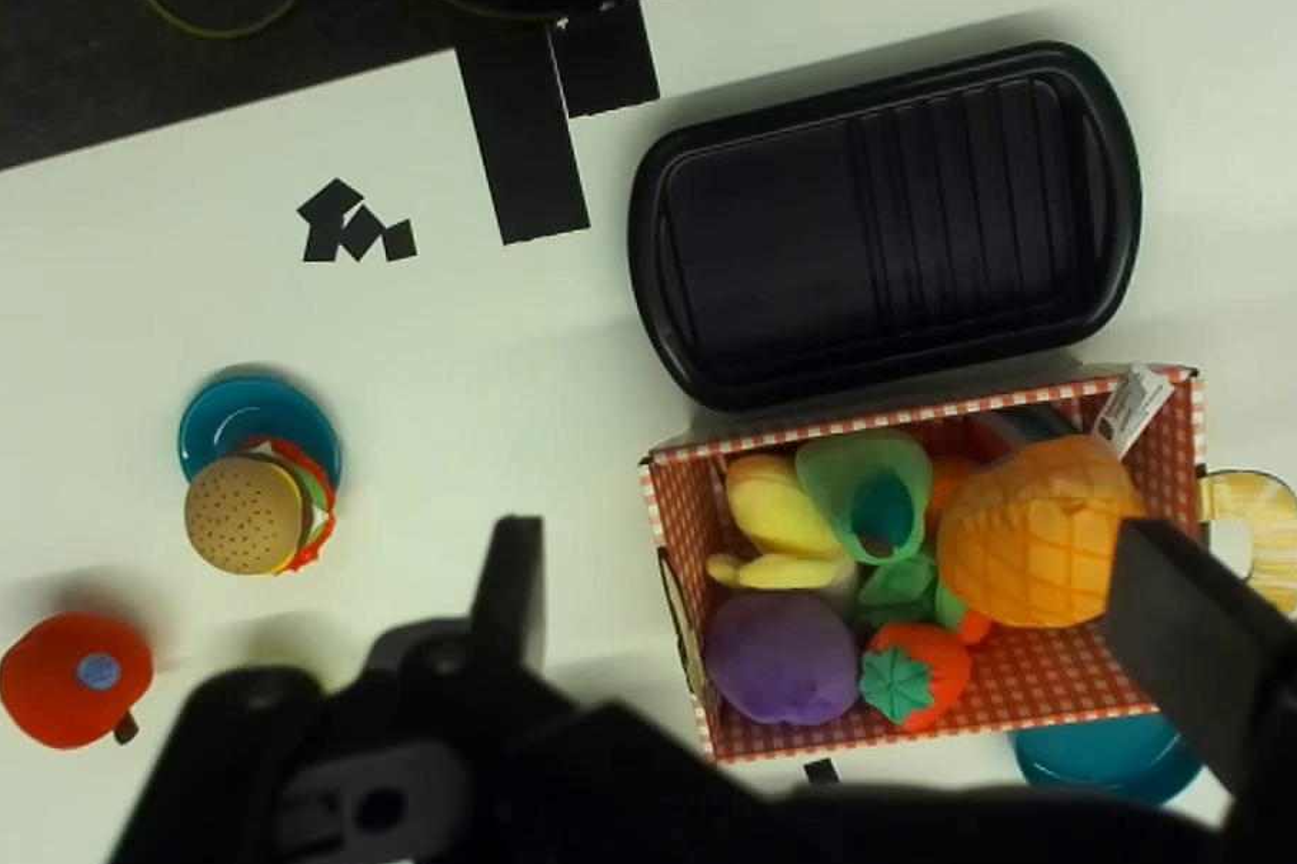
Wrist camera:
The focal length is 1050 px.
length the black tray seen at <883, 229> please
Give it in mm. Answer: close to 259 mm
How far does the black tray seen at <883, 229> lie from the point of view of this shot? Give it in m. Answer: 0.563 m from the camera.
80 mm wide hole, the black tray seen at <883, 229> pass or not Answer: no
